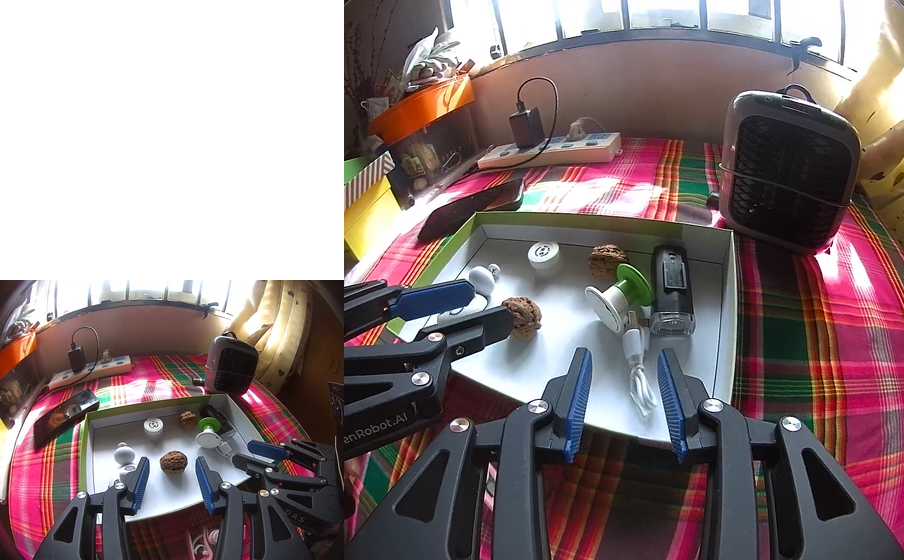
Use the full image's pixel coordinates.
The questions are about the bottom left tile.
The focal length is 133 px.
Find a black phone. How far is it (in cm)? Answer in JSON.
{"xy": [64, 414], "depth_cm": 19.0}
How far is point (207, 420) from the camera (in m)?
0.18
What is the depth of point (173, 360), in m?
0.41
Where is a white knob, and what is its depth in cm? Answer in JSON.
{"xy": [124, 455], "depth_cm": 14.4}
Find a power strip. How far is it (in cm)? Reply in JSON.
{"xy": [111, 369], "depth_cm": 29.6}
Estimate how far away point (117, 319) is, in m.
0.32
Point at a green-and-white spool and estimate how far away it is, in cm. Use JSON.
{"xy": [209, 430], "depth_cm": 17.4}
